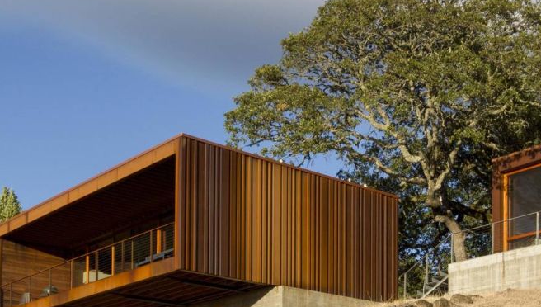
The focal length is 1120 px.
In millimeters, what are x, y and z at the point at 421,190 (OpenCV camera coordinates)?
(5183, 1255, 38188)

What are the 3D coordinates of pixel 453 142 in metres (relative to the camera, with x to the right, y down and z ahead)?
(5.98, -0.37, 36.47)

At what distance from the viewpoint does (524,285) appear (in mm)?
26538

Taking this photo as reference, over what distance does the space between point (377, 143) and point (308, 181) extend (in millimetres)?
9019

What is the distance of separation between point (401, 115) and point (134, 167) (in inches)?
491

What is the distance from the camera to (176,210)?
79.9 ft

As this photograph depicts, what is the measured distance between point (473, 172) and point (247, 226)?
14055 millimetres

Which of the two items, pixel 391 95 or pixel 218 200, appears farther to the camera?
pixel 391 95

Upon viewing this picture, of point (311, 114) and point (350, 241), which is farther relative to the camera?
point (311, 114)

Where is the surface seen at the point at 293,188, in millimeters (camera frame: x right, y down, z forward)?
(559, 862, 27553)

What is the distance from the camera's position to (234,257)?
2564cm

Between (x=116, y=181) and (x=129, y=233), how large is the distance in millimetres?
4720

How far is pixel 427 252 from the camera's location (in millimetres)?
31426

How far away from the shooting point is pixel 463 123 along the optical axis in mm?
35754

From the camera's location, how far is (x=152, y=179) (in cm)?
2722

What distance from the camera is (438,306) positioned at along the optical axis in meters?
22.3

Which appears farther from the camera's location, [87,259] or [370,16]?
[370,16]

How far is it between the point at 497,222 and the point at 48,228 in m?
12.5

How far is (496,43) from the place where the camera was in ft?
114

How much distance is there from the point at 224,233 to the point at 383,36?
1330 cm

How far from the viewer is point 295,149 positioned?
115ft
